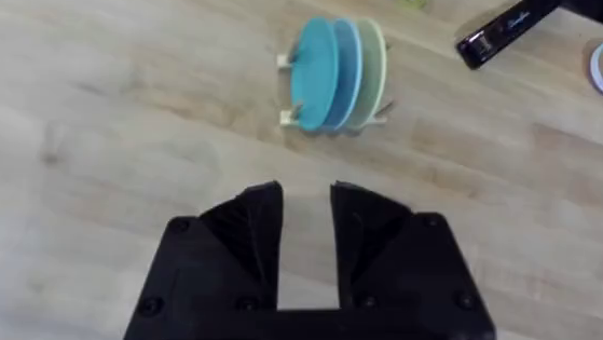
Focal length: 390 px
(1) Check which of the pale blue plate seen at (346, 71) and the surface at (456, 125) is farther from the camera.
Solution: The surface at (456, 125)
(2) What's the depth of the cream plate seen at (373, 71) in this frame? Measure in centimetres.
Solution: Around 37.8 centimetres
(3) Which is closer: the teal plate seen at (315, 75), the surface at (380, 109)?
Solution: The teal plate seen at (315, 75)
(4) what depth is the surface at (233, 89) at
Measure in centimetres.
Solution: Around 45.0 centimetres
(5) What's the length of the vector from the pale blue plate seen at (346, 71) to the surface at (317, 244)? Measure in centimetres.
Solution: Around 19.5 centimetres
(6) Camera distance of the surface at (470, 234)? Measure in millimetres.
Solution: Around 485 millimetres
